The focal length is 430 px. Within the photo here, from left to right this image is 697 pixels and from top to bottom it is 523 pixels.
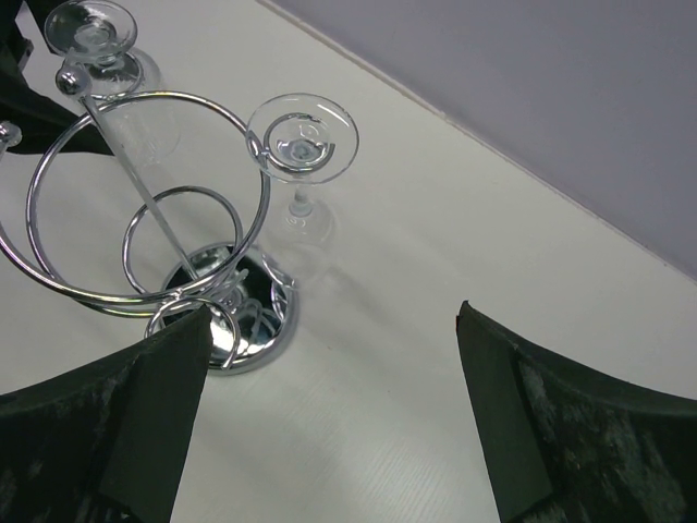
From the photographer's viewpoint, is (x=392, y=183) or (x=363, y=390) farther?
(x=392, y=183)

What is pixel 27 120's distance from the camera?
11.57 inches

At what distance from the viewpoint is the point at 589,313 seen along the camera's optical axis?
1.623 ft

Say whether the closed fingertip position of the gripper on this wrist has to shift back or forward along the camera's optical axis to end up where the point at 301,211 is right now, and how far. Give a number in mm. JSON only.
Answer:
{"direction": "forward", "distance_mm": 189}

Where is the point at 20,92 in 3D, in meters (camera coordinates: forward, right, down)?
(0.280, -0.220, -0.114)

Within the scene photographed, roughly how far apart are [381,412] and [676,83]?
1.378ft

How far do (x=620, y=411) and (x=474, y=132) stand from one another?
1.928 feet

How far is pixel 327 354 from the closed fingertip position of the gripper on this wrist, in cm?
31.1

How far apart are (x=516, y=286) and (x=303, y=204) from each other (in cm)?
29.4

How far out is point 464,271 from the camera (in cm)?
50.4

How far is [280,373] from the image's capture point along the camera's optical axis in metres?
0.438

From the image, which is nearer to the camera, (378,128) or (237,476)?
(237,476)

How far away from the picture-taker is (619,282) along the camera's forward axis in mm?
515

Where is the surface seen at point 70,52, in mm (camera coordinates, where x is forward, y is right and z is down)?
(278, -185, -139)

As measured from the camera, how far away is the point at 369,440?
41.8 cm

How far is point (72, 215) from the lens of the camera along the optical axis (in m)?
0.493

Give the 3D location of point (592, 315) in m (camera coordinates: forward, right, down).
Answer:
(0.494, 0.282, 0.060)

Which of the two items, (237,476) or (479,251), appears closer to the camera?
(237,476)

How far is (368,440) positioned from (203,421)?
0.162m

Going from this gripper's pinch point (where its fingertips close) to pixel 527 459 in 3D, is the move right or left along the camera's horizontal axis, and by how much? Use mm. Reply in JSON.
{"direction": "right", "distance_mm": 44}

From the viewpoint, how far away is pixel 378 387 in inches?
17.31

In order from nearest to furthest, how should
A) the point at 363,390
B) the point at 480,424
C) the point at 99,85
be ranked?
the point at 480,424 → the point at 99,85 → the point at 363,390

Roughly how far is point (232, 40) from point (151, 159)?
0.238 meters

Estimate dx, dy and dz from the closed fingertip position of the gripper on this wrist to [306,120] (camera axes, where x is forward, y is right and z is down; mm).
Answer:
(125, -23, -112)

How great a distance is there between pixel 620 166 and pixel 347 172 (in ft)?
1.055

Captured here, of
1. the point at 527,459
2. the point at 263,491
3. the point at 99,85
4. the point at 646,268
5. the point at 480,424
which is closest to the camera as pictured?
the point at 527,459

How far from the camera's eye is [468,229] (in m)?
0.530
